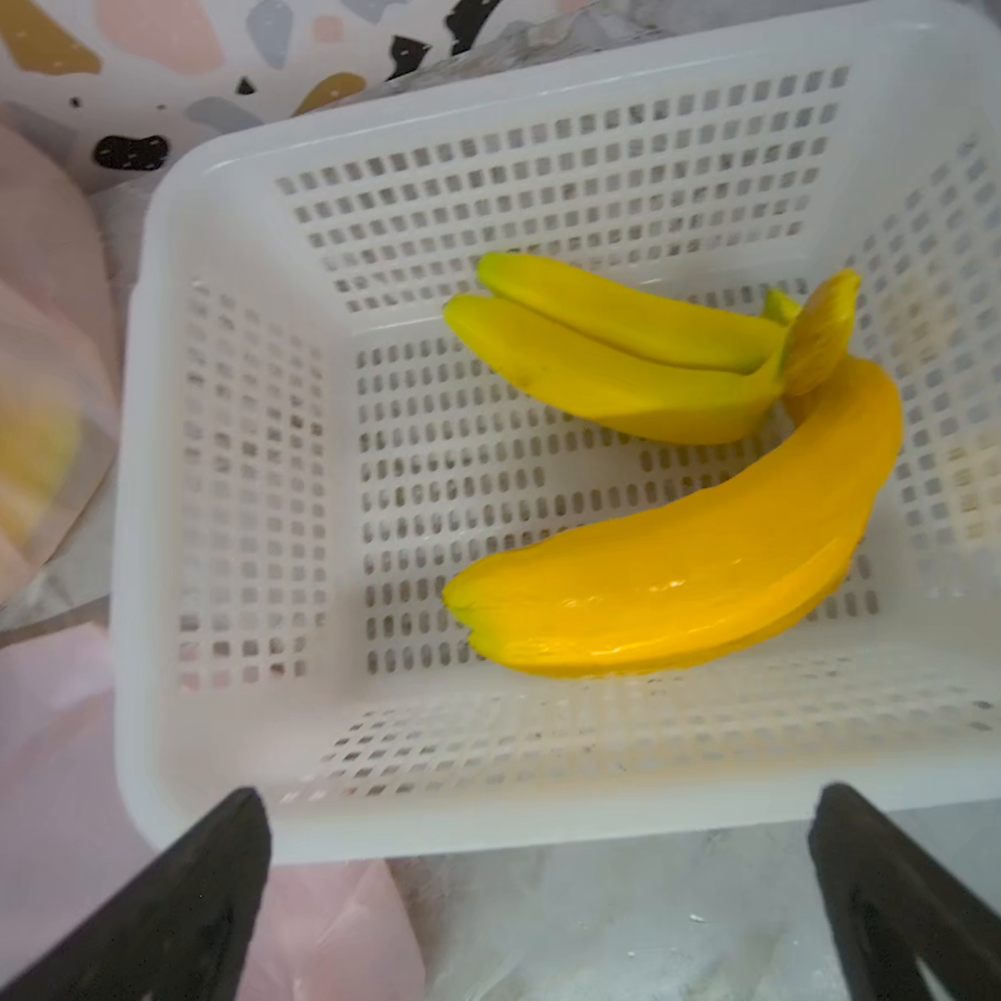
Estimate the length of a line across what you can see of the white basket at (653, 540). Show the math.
Real size: about 26.4 cm
Endpoints: (602, 54), (684, 830)
Size in pixels = sqrt((684 - 602)^2 + (830 - 54)^2) = 780 px
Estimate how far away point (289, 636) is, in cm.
25.3
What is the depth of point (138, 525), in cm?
20.6
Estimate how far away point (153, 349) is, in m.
0.22
